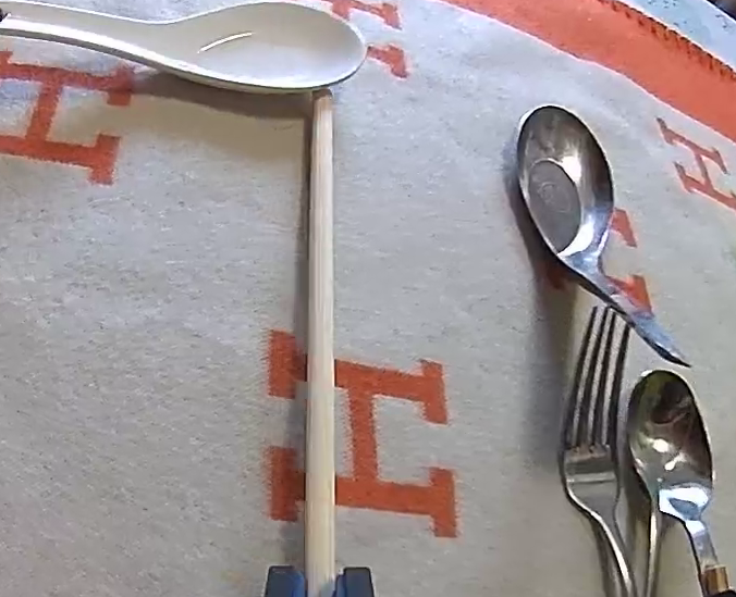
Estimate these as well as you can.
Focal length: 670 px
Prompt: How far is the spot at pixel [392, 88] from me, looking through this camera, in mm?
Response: 216

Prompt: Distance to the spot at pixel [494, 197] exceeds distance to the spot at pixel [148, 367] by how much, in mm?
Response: 67

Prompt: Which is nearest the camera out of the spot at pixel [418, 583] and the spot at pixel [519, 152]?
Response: spot at pixel [418, 583]

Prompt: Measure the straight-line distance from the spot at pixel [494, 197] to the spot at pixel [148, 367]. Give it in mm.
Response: 120

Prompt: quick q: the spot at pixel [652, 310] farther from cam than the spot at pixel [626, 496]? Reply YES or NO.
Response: YES.

